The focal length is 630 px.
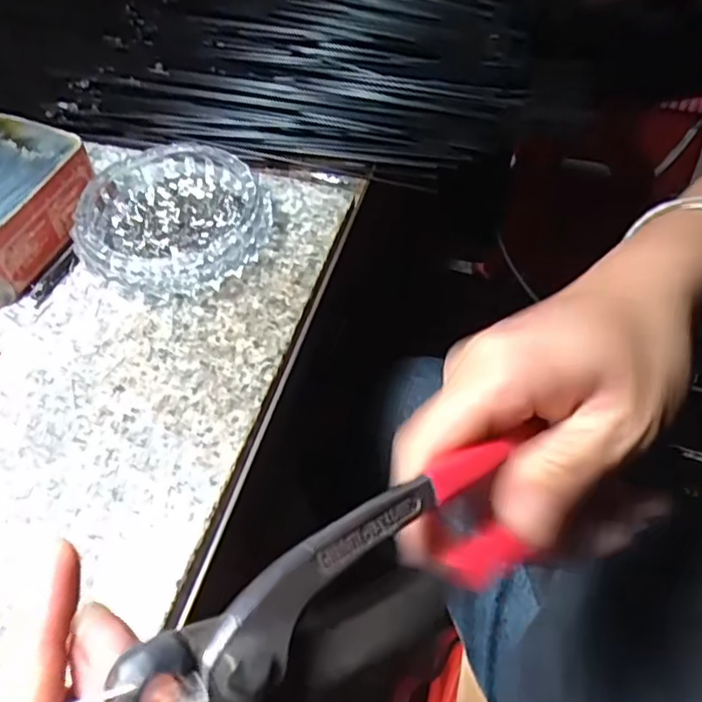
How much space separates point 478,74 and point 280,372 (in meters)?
0.314

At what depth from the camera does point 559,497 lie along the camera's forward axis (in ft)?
0.569

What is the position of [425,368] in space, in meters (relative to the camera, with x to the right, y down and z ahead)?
(0.065, 0.015, 0.547)

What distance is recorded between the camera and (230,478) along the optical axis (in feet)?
1.083

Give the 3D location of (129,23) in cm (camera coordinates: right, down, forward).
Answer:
(-19.4, -28.8, 55.3)

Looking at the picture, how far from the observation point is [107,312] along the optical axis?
0.396 metres

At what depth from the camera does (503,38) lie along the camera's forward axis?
0.546 metres

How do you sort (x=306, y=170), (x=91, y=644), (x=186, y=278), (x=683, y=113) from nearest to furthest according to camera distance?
(x=91, y=644) → (x=186, y=278) → (x=306, y=170) → (x=683, y=113)

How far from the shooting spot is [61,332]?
388mm

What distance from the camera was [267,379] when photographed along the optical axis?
14.39 inches

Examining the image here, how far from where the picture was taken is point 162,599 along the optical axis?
0.962 ft

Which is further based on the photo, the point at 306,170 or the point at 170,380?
the point at 306,170

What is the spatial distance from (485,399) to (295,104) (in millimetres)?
409

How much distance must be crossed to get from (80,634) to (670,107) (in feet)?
4.294

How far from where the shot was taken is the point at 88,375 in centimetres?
36.8

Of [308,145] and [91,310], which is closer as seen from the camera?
[91,310]

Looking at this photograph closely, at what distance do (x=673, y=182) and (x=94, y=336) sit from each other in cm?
125.3

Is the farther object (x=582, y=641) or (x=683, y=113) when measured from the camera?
(x=683, y=113)

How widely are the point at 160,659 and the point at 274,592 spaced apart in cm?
2.7

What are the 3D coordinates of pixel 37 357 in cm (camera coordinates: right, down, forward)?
(-18.7, 0.4, 37.7)

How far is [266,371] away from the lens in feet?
1.209

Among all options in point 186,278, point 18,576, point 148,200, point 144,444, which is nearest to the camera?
point 18,576

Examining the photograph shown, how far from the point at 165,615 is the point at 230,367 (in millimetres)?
139
